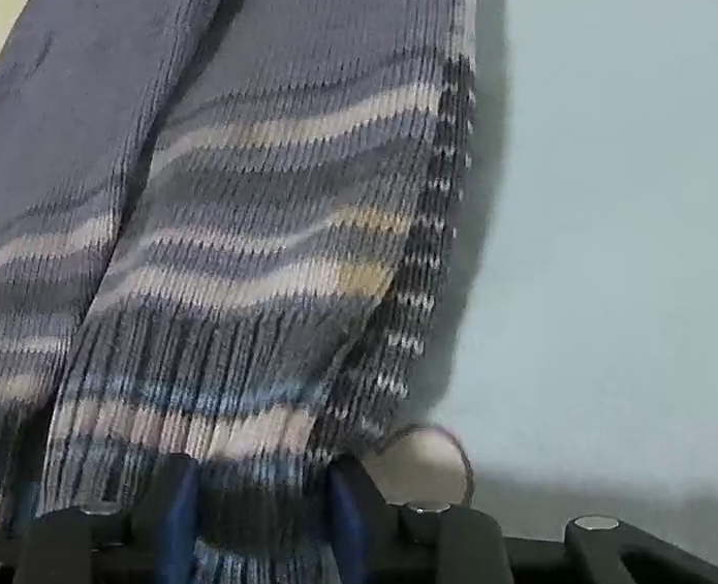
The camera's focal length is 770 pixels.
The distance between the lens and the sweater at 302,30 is 0.23 meters.
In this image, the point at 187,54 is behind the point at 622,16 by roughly 0.04 meters.
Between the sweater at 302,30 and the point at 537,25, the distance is 0.07 meters.
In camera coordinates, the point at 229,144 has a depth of 0.21 meters.
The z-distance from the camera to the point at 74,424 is 0.18 meters.
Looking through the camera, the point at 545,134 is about 0.20 meters away.
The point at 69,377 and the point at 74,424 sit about 0.02 meters from each other.
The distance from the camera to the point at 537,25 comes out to 0.22 meters.
